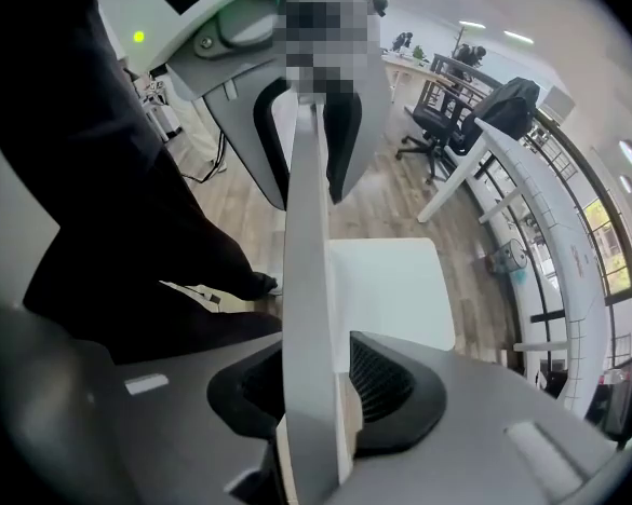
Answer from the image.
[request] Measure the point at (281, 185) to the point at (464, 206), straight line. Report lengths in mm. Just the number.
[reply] 1659
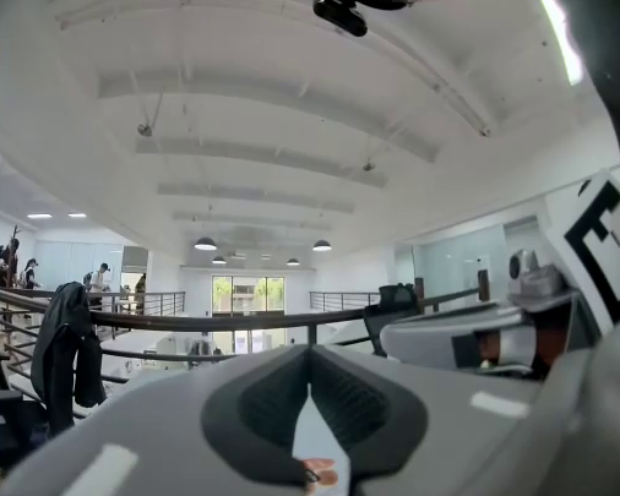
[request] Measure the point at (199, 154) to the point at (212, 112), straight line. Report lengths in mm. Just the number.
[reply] 908
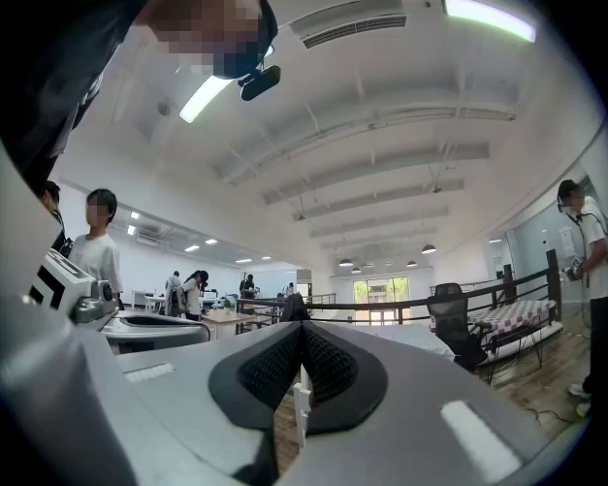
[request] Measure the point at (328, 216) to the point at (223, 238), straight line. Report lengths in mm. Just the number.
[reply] 3445
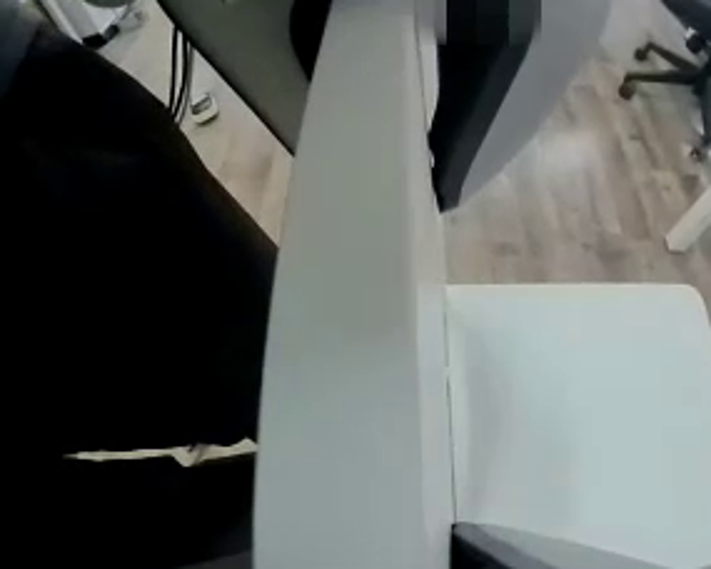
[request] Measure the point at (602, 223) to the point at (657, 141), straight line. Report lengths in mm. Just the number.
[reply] 494
